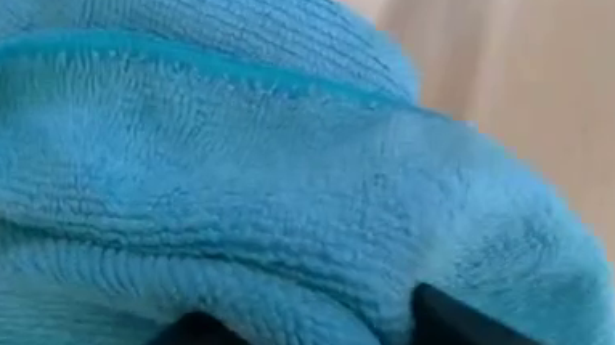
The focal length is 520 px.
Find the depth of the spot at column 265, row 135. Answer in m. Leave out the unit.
0.101
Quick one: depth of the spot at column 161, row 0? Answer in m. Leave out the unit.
0.103
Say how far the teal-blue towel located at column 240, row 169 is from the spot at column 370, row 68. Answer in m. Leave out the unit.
0.035
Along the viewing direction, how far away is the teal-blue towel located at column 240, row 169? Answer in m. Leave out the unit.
0.096
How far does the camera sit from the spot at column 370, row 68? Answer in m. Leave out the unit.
0.109
